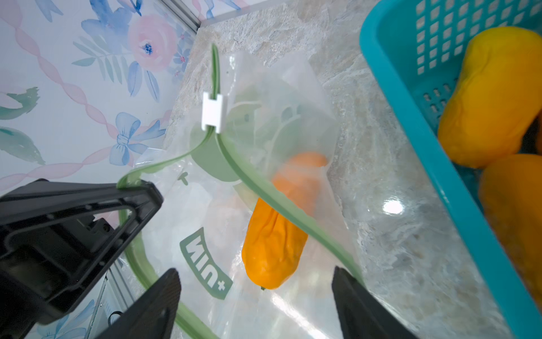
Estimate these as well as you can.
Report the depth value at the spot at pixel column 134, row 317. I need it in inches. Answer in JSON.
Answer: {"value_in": 2.4}
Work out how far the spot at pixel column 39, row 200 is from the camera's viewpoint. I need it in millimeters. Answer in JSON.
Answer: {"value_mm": 99}
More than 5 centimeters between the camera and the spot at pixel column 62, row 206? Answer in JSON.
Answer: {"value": true}
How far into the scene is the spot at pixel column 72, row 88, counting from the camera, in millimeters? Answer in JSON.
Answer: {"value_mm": 446}
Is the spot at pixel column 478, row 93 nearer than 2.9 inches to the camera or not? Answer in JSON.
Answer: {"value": false}
